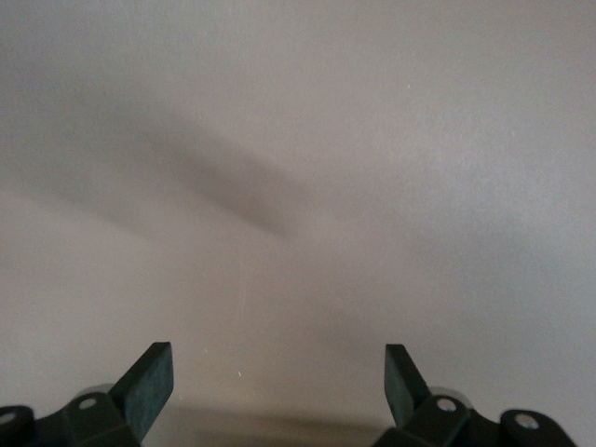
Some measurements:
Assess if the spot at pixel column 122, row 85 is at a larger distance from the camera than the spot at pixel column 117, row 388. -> yes
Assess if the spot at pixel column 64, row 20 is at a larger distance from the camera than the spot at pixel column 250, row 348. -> no
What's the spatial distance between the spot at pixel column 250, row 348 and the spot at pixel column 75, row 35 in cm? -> about 24.8cm
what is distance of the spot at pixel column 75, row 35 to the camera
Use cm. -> about 21.4cm
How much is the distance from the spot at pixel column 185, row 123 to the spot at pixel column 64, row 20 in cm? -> about 8.7cm
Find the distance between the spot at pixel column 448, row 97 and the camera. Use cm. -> about 22.7cm
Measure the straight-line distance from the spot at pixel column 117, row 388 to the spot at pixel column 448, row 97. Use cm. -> about 23.2cm
